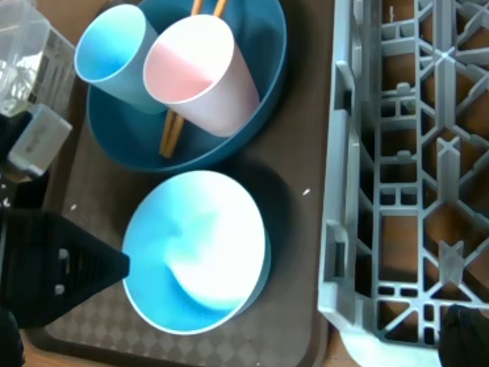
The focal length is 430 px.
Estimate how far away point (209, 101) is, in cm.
31.0
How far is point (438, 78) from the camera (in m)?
0.24
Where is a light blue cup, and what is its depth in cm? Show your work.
Location: (117, 38)
Endpoints: (111, 8), (121, 98)
Size in pixels = √((121 - 111)² + (98 - 8)²) = 91 px
True size ≈ 8.1 cm
Depth = focal length × true size / size in pixels = 430 × 8.1 / 91 = 38.3 cm
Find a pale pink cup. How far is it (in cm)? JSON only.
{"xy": [196, 76], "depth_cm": 35.5}
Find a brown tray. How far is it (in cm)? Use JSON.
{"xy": [253, 359], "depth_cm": 31.0}
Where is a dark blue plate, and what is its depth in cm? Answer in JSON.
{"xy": [126, 130], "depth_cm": 41.4}
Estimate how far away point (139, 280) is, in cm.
33.1
